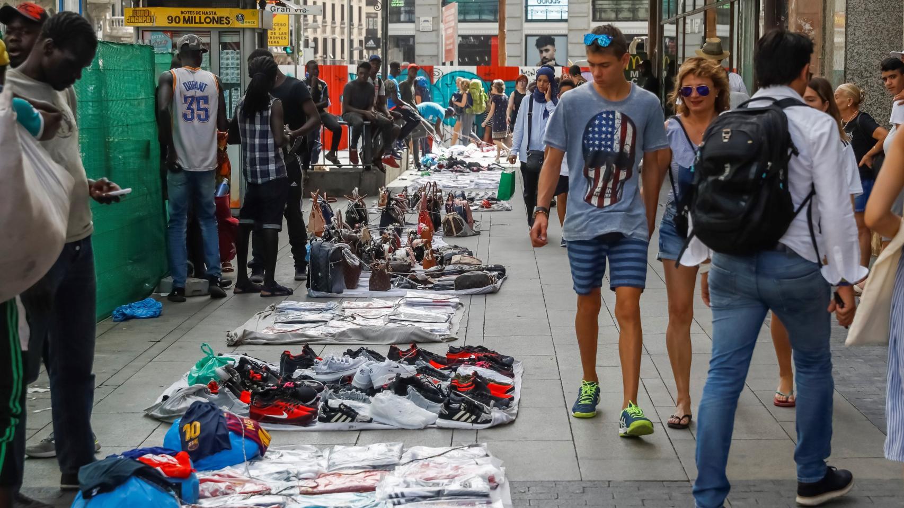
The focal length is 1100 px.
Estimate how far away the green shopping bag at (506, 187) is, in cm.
1425.8
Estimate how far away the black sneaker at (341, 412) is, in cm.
569.1
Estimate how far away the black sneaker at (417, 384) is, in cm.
602.3
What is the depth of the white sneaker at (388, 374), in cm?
630.1
